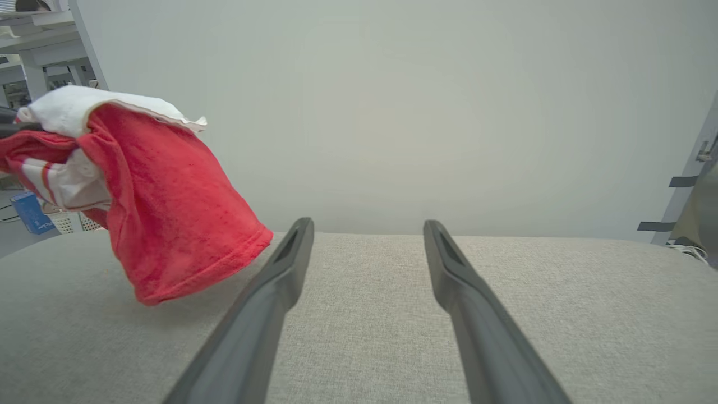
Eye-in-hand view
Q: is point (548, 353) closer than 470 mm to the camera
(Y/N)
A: Y.
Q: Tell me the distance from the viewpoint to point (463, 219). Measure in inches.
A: About 22.6 in.
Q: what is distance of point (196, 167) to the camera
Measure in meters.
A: About 0.235 m.
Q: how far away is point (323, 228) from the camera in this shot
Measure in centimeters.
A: About 66.0 cm.
